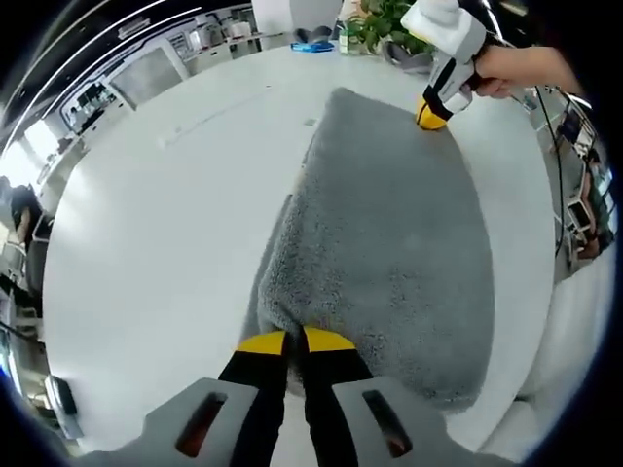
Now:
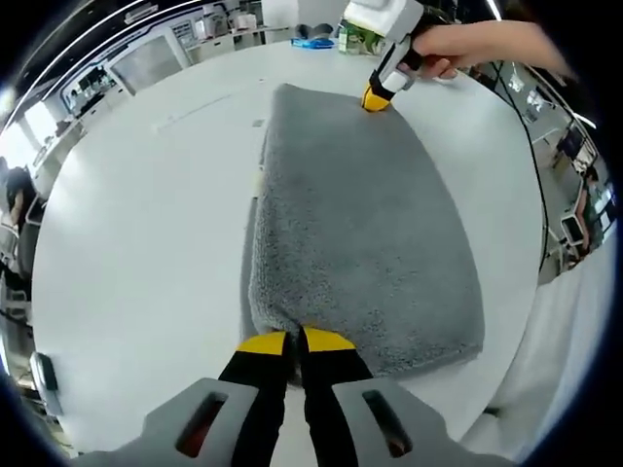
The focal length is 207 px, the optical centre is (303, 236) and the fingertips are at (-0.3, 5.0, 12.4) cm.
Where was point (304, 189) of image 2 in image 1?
[339, 195]
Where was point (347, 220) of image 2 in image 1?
[376, 234]
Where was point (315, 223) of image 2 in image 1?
[343, 231]
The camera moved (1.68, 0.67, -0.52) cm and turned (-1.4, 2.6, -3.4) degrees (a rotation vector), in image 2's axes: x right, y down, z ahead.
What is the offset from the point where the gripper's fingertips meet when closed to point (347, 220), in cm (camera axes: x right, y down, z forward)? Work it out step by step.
Same point in image 1: (376, 234)
Lens distortion: too large to triangulate
Estimated depth ≈ 14.9 cm
Right of the camera = (x - centre x) · depth / focal length = (347 - 303) · 14.9 / 207 = 3.2 cm
Down from the camera = (y - centre y) · depth / focal length = (220 - 236) · 14.9 / 207 = -1.2 cm
Offset = (right, down, depth) - fingertips = (3.2, -1.2, 14.9) - (-0.3, 5.0, 12.4) = (3.5, -6.2, 2.5) cm
Is that point where the fingertips would close? no
